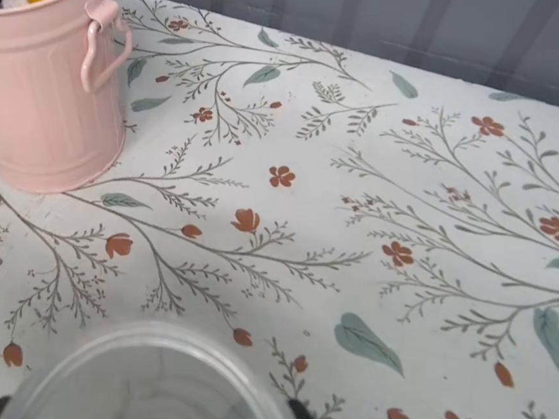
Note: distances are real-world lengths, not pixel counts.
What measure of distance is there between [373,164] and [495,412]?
13.4cm

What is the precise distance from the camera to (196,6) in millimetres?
399

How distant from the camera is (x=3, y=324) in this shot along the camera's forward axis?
0.19m

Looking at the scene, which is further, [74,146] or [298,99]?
[298,99]

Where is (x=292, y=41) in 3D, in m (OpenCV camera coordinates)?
(0.008, -0.129, 0.367)

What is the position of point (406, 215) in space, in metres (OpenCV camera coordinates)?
(0.067, 0.002, 0.280)

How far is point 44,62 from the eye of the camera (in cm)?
18.0

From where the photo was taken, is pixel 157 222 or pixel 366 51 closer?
pixel 157 222

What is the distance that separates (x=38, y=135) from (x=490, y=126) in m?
0.29

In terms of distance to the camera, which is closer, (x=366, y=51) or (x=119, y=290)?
(x=119, y=290)

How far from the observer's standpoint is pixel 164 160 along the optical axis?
27.2 centimetres

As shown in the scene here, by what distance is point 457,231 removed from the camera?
0.917ft

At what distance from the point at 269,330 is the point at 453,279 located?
0.10 metres

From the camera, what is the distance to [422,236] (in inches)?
10.77

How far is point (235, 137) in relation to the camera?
0.967 ft

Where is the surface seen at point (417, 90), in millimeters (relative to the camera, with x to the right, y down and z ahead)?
(93, -82, 351)

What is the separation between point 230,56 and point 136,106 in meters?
0.09

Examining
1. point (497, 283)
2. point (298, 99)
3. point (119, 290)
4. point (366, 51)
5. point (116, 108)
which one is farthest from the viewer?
point (366, 51)

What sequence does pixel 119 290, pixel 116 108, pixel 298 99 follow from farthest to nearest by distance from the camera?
pixel 298 99
pixel 116 108
pixel 119 290

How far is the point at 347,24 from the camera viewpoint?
37.2cm

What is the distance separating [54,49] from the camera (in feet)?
0.58

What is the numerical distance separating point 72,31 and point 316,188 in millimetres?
165

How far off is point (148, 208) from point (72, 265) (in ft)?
0.18
